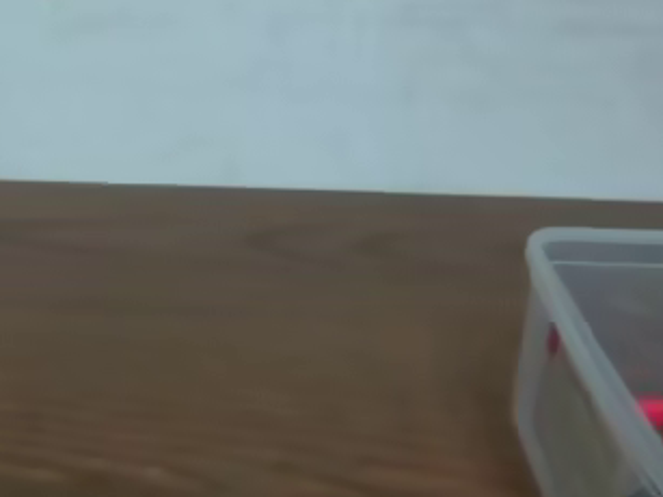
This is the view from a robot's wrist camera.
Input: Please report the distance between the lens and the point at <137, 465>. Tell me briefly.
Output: The point at <137, 465> is at a depth of 31.8 cm.
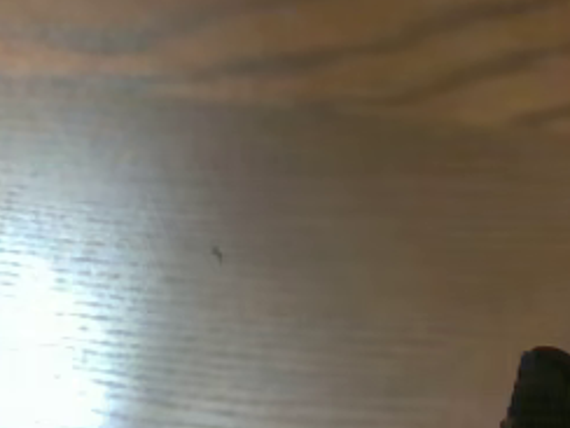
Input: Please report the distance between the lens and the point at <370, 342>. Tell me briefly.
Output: The point at <370, 342> is at a depth of 33.7 cm.
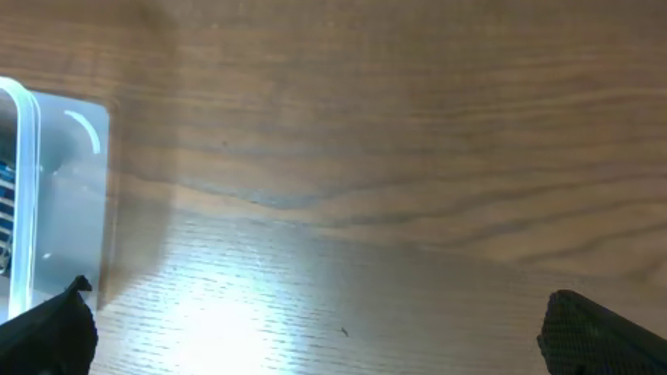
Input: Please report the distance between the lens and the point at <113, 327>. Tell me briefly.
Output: The point at <113, 327> is at a depth of 35.4 cm.
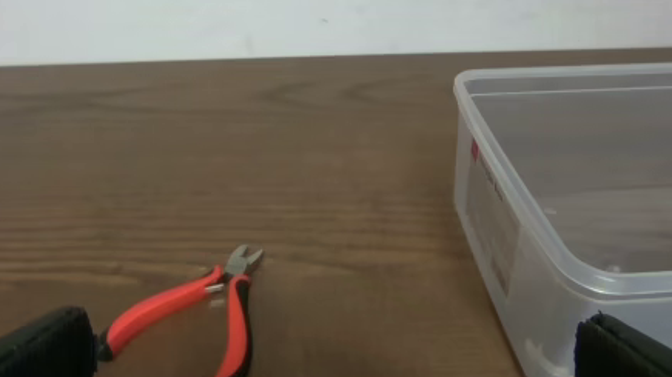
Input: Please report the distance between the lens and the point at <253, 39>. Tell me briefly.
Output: The point at <253, 39> is at a depth of 57.2 cm.
